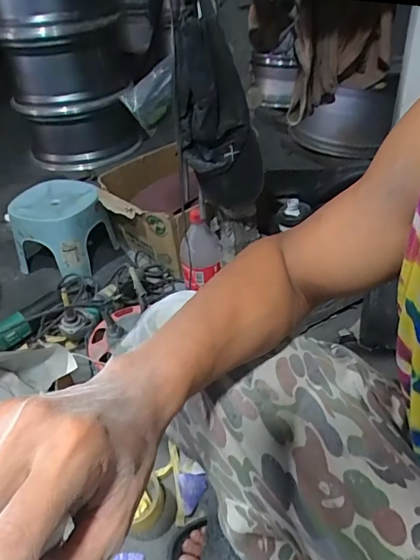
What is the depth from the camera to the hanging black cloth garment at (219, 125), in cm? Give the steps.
Edge pixels: (186, 20), (238, 209)
Real span across the view ~ 28.6 cm
Span in pixels = sqrt((238 - 186)**2 + (209 - 20)**2) = 196 px
Focal length ~ 440 px
Distance from the camera = focal length * real span / span in pixels = 440 * 28.6 / 196 = 64.2 cm
